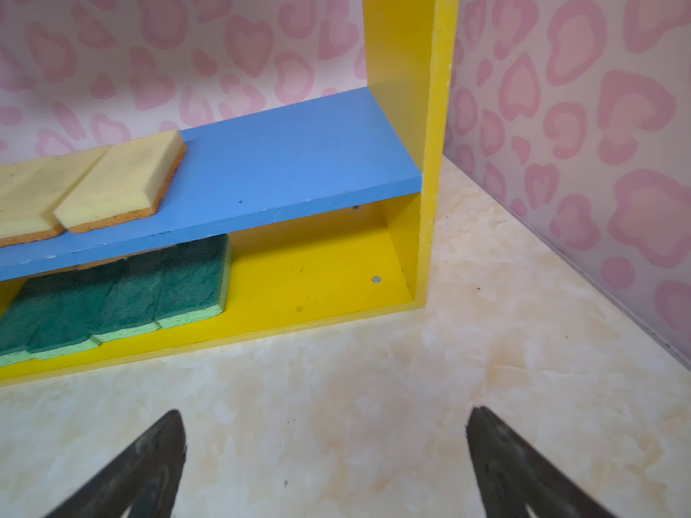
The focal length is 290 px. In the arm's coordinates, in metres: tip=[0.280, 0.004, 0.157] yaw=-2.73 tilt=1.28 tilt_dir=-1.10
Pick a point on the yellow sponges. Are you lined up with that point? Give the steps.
Yellow sponges: pixel (24, 196)
Going straight down, the gripper lands at: (364, 507)
Error right in the picture ≈ -0.249 m
Error up in the picture ≈ 0.176 m
Picture right, in the arm's axes = (cos(yaw), sin(yaw)) = (cos(-2.73), sin(-2.73)) = (-0.916, -0.400)
Picture up, in the arm's axes = (-sin(yaw), cos(yaw)) = (0.400, -0.916)
Move = error right × picture right + error up × picture up = -0.249 × (-0.916, -0.400) + 0.176 × (0.400, -0.916) = (0.298, -0.062) m
Target = tip + move = (0.280, 0.004) + (0.298, -0.062) = (0.578, -0.058) m
Length of the move = √(0.298² + (-0.062)²) = 0.304 m
Lined up (within 0.02 m)? 0.304 ≥ 0.02, so no
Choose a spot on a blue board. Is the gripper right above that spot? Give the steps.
Blue board: pixel (272, 177)
Going straight down, the gripper lands at: (364, 507)
Error right in the picture ≈ -0.042 m
Error up in the picture ≈ 0.176 m
Picture right, in the arm's axes = (cos(yaw), sin(yaw)) = (cos(-2.73), sin(-2.73)) = (-0.916, -0.400)
Picture up, in the arm's axes = (-sin(yaw), cos(yaw)) = (0.400, -0.916)
Move = error right × picture right + error up × picture up = -0.042 × (-0.916, -0.400) + 0.176 × (0.400, -0.916) = (0.109, -0.144) m
Target = tip + move = (0.280, 0.004) + (0.109, -0.144) = (0.389, -0.140) m
Length of the move = √(0.109² + (-0.144)²) = 0.181 m
Lined up (within 0.02 m)? 0.181 ≥ 0.02, so no
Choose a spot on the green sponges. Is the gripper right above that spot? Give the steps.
Green sponges: pixel (114, 299)
Going straight down, the gripper lands at: (364, 507)
Error right in the picture ≈ -0.272 m
Error up in the picture ≈ 0.184 m
Picture right, in the arm's axes = (cos(yaw), sin(yaw)) = (cos(-2.73), sin(-2.73)) = (-0.916, -0.400)
Picture up, in the arm's axes = (-sin(yaw), cos(yaw)) = (0.400, -0.916)
Move = error right × picture right + error up × picture up = -0.272 × (-0.916, -0.400) + 0.184 × (0.400, -0.916) = (0.323, -0.060) m
Target = tip + move = (0.280, 0.004) + (0.323, -0.060) = (0.603, -0.056) m
Length of the move = √(0.323² + (-0.060)²) = 0.329 m
Lined up (within 0.02 m)? 0.329 ≥ 0.02, so no
